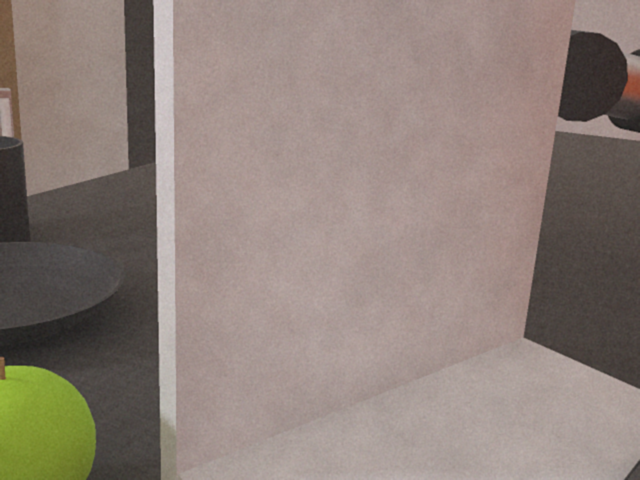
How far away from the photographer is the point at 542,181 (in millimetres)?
495

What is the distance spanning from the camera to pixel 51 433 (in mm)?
319

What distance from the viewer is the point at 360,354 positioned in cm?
42.4

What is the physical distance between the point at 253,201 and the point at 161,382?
0.329ft

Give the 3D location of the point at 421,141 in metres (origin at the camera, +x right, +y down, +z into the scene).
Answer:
(0.057, -0.055, 0.407)

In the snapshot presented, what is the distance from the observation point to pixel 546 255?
77.3 centimetres

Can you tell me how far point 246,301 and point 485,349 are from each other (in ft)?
0.714

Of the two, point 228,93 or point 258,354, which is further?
point 258,354

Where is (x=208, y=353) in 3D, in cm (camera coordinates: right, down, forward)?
(-5.4, 5.5, 35.2)

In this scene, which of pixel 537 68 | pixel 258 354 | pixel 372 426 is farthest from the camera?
pixel 537 68

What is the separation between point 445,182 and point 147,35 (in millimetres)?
2694

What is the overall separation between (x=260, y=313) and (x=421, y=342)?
0.441ft

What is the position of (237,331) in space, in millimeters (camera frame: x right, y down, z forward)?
(-41, 45, 360)

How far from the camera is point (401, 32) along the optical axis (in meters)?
0.375

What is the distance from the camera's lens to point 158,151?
32.1 cm

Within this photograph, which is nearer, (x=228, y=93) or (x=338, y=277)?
(x=228, y=93)

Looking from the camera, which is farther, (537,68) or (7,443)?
(537,68)

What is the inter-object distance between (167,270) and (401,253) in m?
0.148

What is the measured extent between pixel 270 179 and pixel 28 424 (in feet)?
0.501

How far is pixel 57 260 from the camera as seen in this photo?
0.618 m

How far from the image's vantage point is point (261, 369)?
378 millimetres

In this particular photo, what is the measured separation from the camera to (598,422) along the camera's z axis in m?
0.429

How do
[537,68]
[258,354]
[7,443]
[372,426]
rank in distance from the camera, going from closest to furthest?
[7,443] → [258,354] → [372,426] → [537,68]
